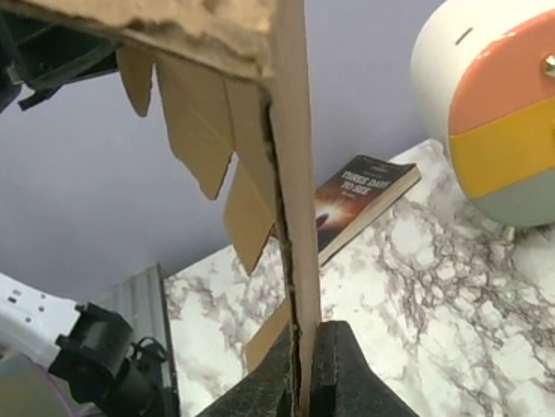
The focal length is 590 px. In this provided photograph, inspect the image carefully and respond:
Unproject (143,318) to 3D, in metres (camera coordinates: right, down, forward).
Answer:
(-0.196, 0.163, 0.892)

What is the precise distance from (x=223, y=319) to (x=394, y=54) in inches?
18.64

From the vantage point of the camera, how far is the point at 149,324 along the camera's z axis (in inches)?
34.33

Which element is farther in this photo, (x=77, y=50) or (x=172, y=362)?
(x=172, y=362)

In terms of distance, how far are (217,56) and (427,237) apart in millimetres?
712

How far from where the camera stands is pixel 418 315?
0.659 meters

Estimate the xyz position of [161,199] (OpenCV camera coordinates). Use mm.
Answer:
(-176, -12, 943)

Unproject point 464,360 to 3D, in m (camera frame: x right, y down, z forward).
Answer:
(0.191, 0.156, 0.583)

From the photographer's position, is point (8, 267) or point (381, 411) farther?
point (8, 267)

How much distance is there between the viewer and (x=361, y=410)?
8.3cm

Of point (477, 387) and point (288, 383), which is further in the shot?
point (477, 387)

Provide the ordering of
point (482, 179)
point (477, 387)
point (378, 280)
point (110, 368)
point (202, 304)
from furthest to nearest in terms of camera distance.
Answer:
point (202, 304) → point (378, 280) → point (110, 368) → point (482, 179) → point (477, 387)

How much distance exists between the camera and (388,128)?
96.7 centimetres

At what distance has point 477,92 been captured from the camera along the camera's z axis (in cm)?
56.4

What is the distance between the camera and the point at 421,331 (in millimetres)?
637

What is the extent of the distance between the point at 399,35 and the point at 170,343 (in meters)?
0.562

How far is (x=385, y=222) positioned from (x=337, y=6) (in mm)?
317

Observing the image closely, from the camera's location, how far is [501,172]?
23.98 inches

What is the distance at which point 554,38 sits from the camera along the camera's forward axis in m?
0.539

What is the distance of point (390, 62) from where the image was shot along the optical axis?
3.014 feet

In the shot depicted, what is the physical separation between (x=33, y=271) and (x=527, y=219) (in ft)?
2.401

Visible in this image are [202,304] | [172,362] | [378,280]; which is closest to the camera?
[378,280]

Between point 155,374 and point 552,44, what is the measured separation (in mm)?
597
